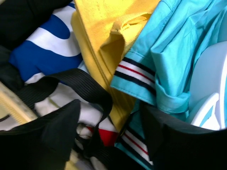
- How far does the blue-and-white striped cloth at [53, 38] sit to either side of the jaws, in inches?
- 2.7 in left
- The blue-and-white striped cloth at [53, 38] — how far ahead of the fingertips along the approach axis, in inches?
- 2.8 in
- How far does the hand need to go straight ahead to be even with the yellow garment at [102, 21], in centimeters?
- 6.2 cm
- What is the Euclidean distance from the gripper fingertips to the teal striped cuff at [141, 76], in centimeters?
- 5.0 cm
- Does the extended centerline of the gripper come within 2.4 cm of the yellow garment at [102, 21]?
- no
